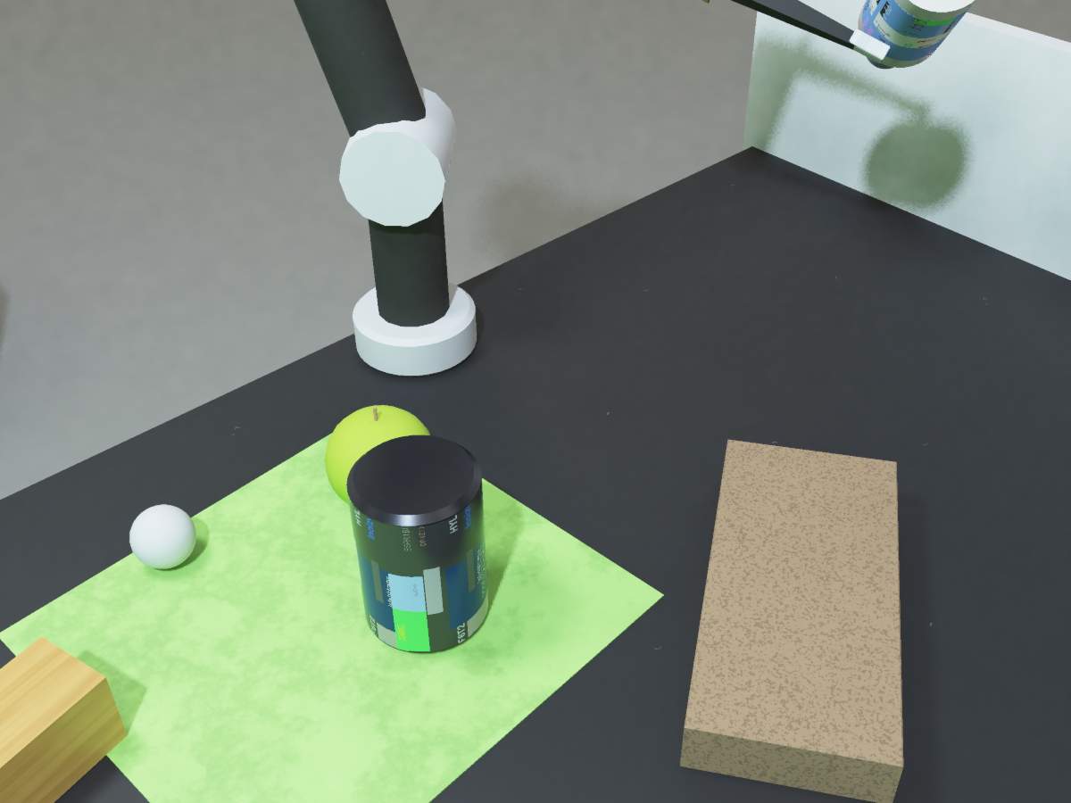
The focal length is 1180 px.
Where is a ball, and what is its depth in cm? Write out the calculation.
Position in the image: (162, 536)
Edges: (129, 537), (195, 537)
Apparent span = 195 - 129 = 66 px
Actual span ≈ 3.9 cm
Distance from the camera = focal length × actual span / apparent span = 1180 × 3.9 / 66 = 69.7 cm
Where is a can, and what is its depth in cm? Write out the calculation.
Position in the image: (419, 542)
Edges: (411, 435), (424, 652)
Apparent span = √((424 - 411)² + (652 - 435)²) = 217 px
Actual span ≈ 12.6 cm
Distance from the camera = focal length × actual span / apparent span = 1180 × 12.6 / 217 = 68.5 cm
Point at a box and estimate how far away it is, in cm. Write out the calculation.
Position in the image: (801, 626)
Edges: (702, 604), (900, 634)
Apparent span = √((900 - 702)² + (634 - 604)²) = 200 px
Actual span ≈ 10.9 cm
Distance from the camera = focal length × actual span / apparent span = 1180 × 10.9 / 200 = 64.3 cm
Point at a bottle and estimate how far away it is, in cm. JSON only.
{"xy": [910, 27], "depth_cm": 70.4}
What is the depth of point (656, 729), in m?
0.642
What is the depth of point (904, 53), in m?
0.749
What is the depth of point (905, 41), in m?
0.728
